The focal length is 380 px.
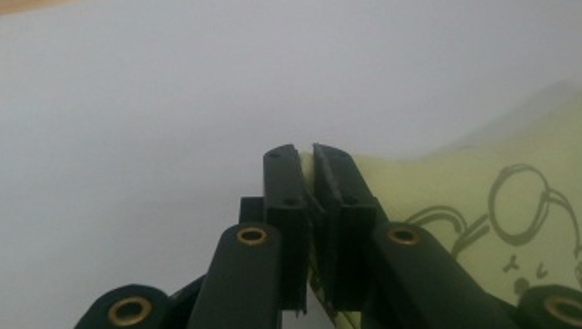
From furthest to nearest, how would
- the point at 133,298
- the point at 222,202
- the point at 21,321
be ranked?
the point at 222,202, the point at 21,321, the point at 133,298

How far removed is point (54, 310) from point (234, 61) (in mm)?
161

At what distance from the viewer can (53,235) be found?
5.73 inches

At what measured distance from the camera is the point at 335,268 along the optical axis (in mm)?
84

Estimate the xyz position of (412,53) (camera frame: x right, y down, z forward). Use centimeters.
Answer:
(8.1, -7.5, 26.4)

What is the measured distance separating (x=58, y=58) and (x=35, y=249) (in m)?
0.120

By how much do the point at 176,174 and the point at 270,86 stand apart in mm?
81

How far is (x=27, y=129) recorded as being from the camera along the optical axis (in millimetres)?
174

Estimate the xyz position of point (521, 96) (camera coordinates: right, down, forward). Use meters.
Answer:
(0.147, -0.043, 0.252)

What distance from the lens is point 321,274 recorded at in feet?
0.302

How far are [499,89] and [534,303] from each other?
0.737 feet

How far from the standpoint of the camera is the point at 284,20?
0.868ft

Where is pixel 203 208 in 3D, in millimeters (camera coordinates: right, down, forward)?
(-39, 19, 165)

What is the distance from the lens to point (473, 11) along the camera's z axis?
312 millimetres

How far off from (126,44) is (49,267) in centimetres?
14.2

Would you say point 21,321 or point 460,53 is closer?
point 21,321

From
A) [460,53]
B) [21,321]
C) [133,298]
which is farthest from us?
[460,53]

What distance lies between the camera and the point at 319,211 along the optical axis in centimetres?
9.4

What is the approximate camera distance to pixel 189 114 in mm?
198

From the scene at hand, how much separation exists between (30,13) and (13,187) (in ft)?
0.444

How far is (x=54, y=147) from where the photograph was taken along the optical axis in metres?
0.171

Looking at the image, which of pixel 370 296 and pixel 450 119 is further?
pixel 450 119

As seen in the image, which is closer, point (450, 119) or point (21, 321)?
point (21, 321)
